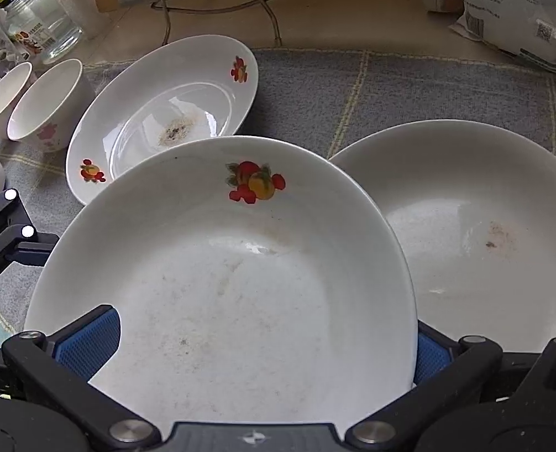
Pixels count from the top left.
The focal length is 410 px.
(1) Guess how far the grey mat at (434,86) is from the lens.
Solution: about 261 mm
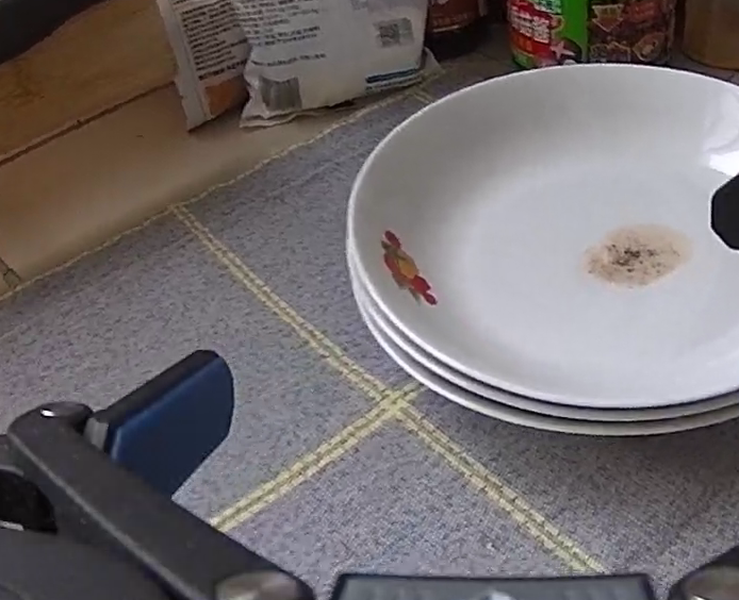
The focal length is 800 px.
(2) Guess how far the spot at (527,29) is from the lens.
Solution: about 398 mm
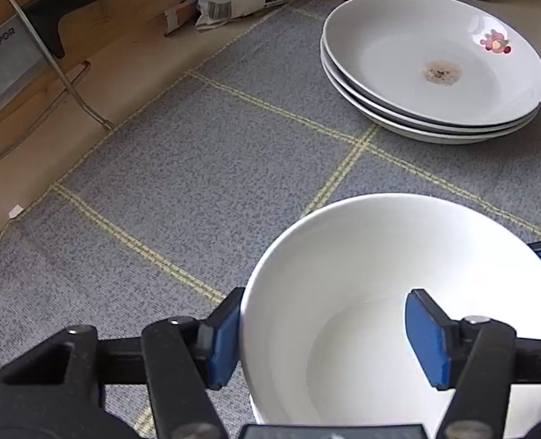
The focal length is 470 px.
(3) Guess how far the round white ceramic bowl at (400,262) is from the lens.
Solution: about 168 mm
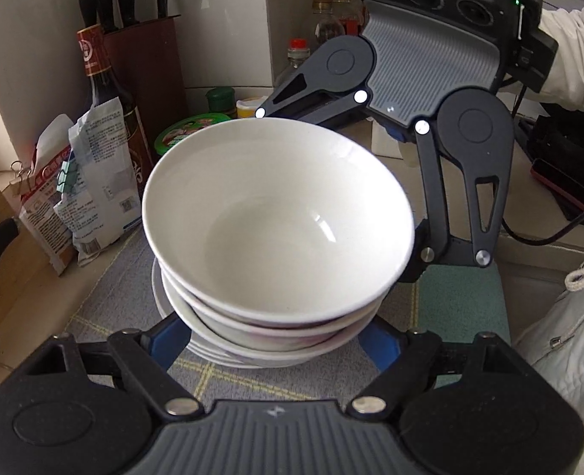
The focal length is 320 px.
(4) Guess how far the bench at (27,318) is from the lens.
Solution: about 253 mm
